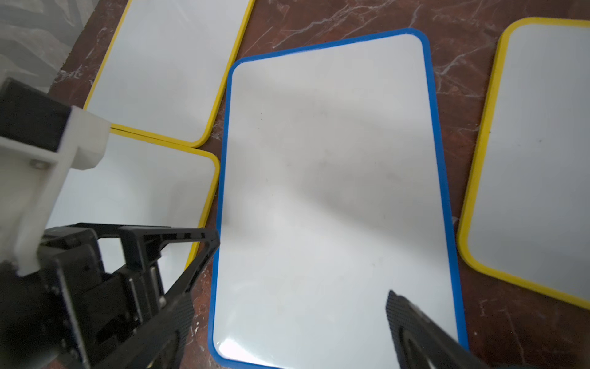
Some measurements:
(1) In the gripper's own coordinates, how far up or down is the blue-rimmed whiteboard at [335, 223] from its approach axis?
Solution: 2.7 centimeters down.
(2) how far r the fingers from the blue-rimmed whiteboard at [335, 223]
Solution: 10.6 centimeters.
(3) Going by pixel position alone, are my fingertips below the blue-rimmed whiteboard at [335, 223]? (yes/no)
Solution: Yes.
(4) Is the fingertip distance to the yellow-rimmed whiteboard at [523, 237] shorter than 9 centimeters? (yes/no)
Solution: No.
